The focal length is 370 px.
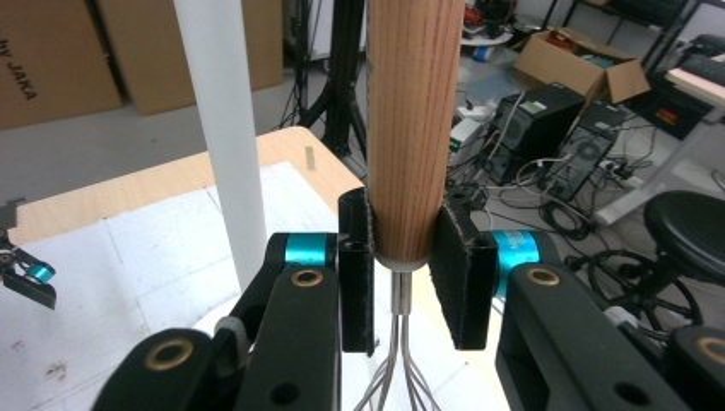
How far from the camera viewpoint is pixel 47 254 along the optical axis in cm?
42.6

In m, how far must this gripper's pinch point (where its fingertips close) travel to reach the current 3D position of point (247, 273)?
0.110

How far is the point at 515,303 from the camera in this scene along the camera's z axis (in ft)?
0.219

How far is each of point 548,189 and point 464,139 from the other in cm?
41.8

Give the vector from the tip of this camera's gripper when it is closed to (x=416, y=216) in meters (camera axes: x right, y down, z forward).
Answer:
(0.005, -0.004, -0.020)

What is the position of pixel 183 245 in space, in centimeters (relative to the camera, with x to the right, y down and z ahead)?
(-22.0, 5.0, 45.7)

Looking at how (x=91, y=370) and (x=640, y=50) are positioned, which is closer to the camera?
(x=91, y=370)

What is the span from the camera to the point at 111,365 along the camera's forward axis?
351mm

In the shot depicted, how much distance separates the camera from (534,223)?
150.0cm

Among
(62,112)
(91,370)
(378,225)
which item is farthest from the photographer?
(62,112)

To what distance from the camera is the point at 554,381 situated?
0.053 meters

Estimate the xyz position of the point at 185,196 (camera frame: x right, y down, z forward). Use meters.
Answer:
(-0.245, -0.012, 0.515)

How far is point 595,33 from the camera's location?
256.6 centimetres

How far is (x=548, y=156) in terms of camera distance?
167.1 centimetres

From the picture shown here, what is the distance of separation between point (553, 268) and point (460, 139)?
161.5 centimetres

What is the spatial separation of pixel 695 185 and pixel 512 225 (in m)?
1.149

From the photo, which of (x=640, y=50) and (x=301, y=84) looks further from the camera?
(x=640, y=50)

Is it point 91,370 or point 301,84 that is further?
point 301,84

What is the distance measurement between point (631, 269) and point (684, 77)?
2.072 ft

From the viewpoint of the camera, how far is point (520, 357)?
0.071 metres

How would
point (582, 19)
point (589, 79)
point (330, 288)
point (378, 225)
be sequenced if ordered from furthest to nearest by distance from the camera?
point (582, 19) > point (589, 79) > point (378, 225) > point (330, 288)

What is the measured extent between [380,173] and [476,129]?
1.708 m

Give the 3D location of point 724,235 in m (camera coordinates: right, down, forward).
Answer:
(0.888, 0.075, 0.907)

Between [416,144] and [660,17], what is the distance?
9.062 ft

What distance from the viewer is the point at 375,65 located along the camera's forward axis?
0.079 m

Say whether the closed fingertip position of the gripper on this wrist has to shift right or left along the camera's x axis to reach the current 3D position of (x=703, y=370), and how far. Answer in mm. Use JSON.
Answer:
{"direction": "right", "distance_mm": 37}

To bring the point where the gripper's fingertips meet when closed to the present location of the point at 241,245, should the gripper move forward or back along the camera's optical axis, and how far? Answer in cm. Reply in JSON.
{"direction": "forward", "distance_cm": 6.6}
